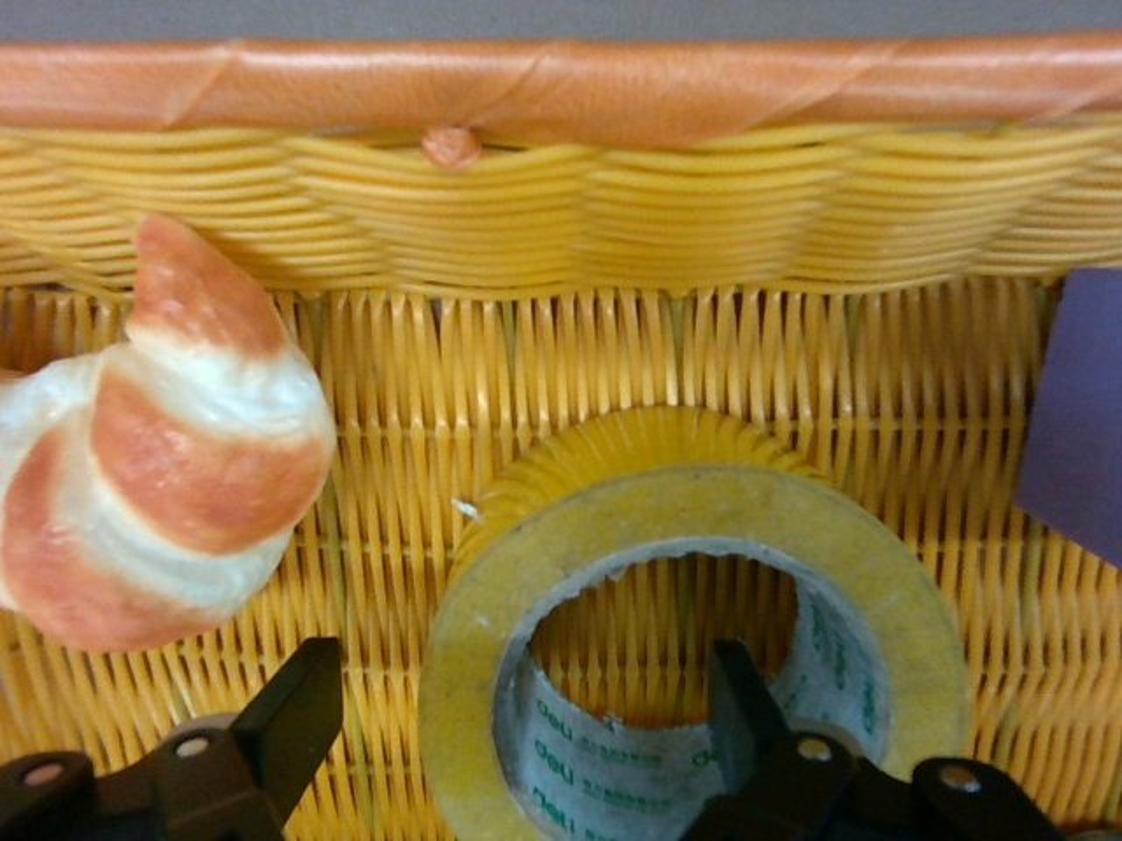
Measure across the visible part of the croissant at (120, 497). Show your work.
Physical span ≈ 7.5 cm
Edge pixels: (21, 613), (278, 314)
Span in pixels = √((278 − 21)² + (613 − 314)²) = 394 px
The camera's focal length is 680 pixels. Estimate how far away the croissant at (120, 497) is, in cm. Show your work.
Distance from the camera = focal length × physical span / span in pixels = 680 × 7.5 / 394 = 12.9 cm
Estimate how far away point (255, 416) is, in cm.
12.7
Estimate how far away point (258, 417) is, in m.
0.128
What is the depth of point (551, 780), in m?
0.157
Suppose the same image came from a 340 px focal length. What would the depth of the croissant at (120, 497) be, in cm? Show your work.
Distance from the camera = focal length × physical span / span in pixels = 340 × 7.5 / 394 = 6.5 cm
